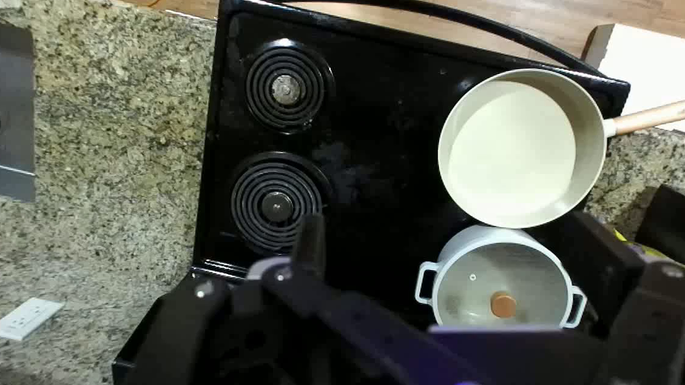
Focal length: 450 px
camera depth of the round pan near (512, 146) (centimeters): 67.6
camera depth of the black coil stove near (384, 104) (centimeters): 69.3
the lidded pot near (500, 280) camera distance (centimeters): 79.2
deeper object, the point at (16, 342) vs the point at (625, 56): point at (625, 56)
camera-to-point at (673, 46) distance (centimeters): 104.0
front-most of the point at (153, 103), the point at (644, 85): point at (153, 103)
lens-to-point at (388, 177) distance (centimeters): 73.1
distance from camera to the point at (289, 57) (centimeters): 67.2
